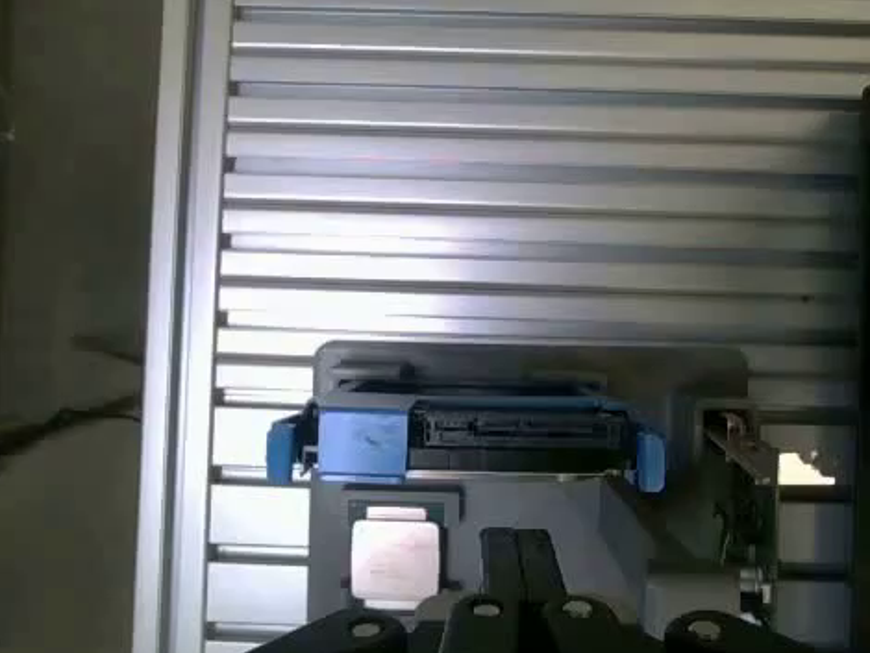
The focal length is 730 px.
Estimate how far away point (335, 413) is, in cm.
21.0
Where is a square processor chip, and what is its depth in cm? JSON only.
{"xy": [397, 559], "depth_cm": 34.5}
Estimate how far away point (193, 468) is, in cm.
37.0
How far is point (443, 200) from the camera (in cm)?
37.6
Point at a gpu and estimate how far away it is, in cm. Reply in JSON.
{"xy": [741, 507], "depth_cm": 31.5}
